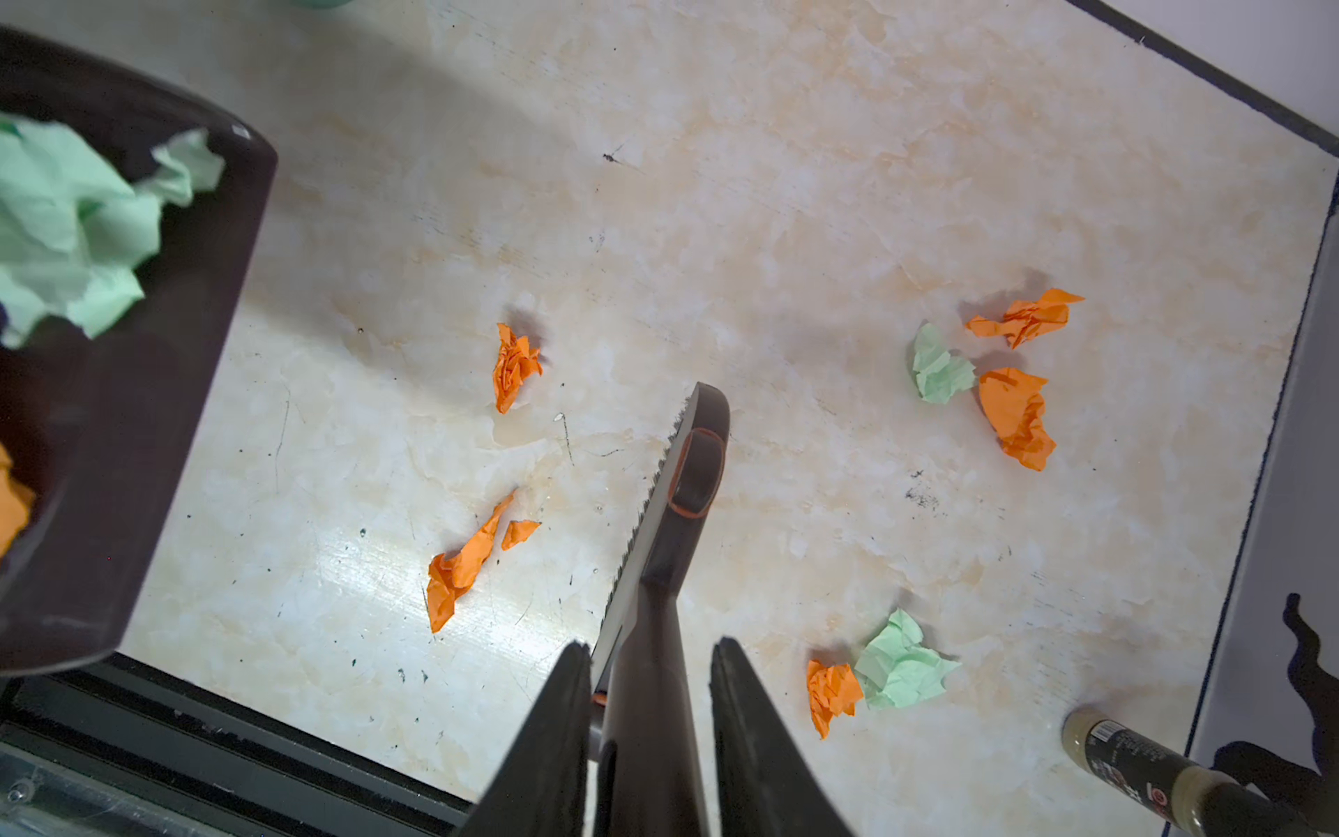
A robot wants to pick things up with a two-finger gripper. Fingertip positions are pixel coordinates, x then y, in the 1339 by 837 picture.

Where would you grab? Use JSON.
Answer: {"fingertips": [[424, 541], [490, 590]]}

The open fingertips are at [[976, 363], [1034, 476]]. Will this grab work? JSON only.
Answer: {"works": true}

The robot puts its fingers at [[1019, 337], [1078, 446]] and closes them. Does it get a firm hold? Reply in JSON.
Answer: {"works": false, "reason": "misses"}

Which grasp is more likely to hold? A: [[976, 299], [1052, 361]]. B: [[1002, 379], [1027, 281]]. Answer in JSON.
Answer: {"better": "A", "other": "blocked"}

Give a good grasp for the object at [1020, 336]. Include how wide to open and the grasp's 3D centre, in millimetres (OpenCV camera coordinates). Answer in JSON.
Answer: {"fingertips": [[1013, 362], [1024, 278]], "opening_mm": 62, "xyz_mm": [282, -55, 358]}

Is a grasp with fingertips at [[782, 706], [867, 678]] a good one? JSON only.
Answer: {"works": false, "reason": "finger_hits_object"}

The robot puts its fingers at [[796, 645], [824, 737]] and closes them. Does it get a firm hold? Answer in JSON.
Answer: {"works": false, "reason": "off_balance"}

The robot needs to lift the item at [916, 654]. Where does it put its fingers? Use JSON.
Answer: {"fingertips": [[835, 644], [849, 715]]}

